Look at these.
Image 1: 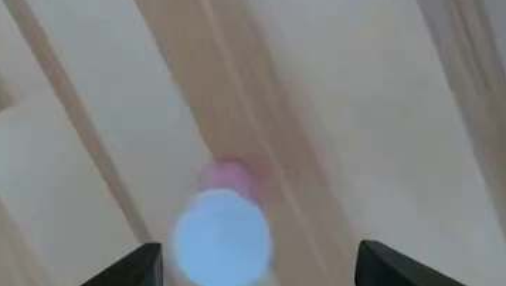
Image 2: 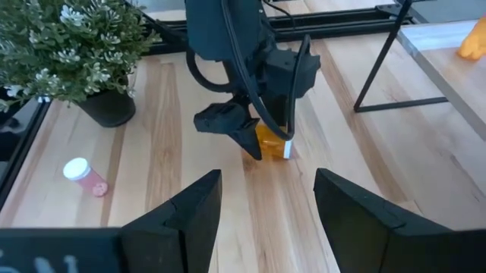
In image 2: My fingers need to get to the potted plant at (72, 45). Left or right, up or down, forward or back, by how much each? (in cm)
20.5 centimeters to the left, 5.7 centimeters up, 19.3 centimeters forward
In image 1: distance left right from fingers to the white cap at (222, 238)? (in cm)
1.0 centimeters to the left
